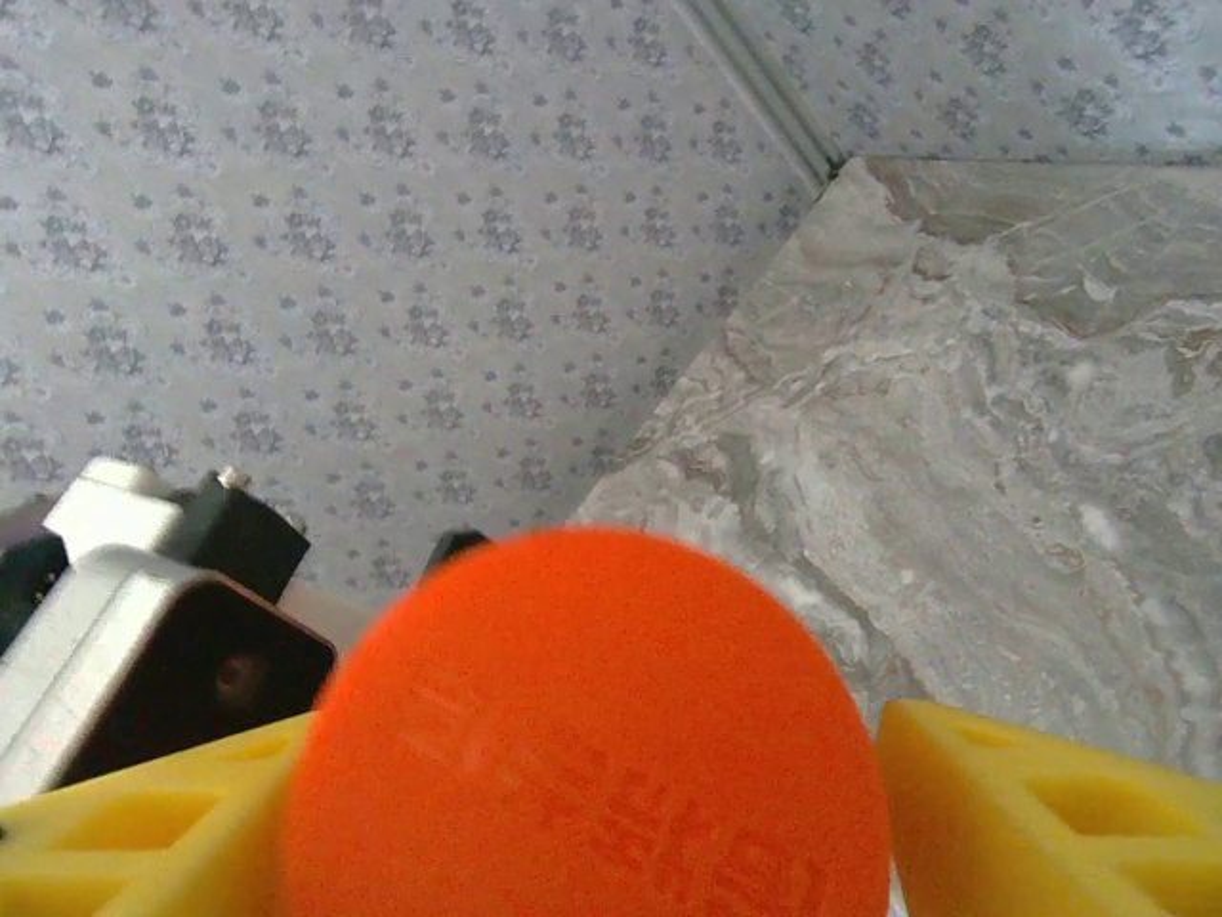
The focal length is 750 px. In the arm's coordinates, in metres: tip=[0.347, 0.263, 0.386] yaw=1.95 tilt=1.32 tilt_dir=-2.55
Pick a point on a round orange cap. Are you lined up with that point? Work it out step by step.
Round orange cap: pixel (590, 734)
Spot straight below the gripper: below the picture
Gap right in the picture ≈ 0.018 m
Gap up in the picture ≈ -0.014 m, ignoring height (the point only appears above the landing spot because of the viewpoint)
Picture right, in the arm's axes = (cos(yaw), sin(yaw)) = (cos(1.95), sin(1.95)) = (-0.370, 0.929)
Picture up, in the arm's axes = (-sin(yaw), cos(yaw)) = (-0.929, -0.370)
Move = gap right * picture right + gap up * picture up = 0.018 * (-0.370, 0.929) + (-0.014) * (-0.929, -0.370) = (0.006, 0.022) m
Goal = tip + move = (0.347, 0.263) + (0.006, 0.022) = (0.353, 0.285) m
Distance to move = sqrt(0.006^2 + 0.022^2) = 0.023 m
Lined up (within 0.02 m)? 0.023 >= 0.02, so no
